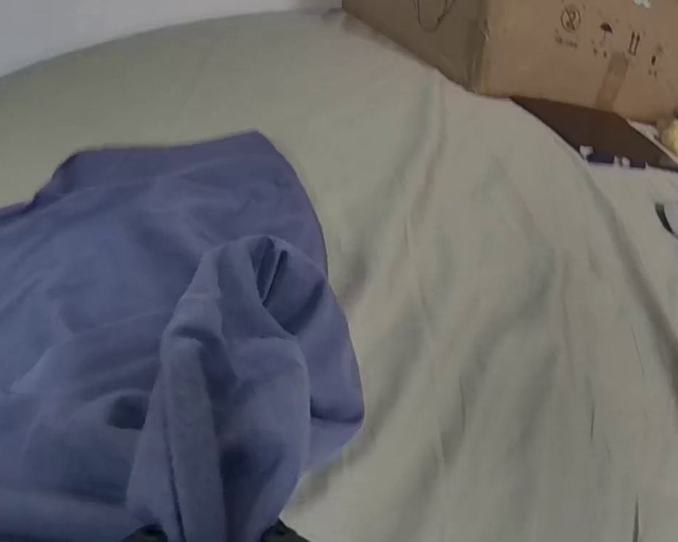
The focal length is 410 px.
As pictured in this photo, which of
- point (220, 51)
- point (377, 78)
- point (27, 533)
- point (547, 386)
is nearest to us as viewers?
point (27, 533)

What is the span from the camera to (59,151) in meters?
0.384

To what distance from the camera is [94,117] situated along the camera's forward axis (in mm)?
445

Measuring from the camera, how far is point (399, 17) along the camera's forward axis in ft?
2.268

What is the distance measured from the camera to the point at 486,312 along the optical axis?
0.858ft

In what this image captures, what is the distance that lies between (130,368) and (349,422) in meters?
0.118

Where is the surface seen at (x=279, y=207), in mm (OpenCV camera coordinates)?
(-42, -47, 300)

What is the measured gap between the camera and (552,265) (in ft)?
0.992

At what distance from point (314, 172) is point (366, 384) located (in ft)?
0.661

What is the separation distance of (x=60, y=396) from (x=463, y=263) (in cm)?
27.1

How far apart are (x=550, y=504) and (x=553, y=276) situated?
0.167m

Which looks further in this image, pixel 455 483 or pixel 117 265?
pixel 117 265

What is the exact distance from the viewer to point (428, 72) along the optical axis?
58.7 centimetres

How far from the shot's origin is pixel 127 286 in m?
0.232

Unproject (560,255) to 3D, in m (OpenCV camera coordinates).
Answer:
(0.181, -0.018, 0.312)

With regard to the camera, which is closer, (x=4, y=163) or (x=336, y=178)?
(x=336, y=178)

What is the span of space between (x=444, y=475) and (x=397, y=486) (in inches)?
0.99

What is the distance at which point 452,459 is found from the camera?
19.2 centimetres

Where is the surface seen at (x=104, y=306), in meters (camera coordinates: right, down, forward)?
(-0.141, 0.019, 0.219)

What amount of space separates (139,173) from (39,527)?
0.285 m

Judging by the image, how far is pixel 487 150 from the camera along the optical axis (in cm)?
41.5

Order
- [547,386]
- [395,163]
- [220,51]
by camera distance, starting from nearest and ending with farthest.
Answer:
1. [547,386]
2. [395,163]
3. [220,51]
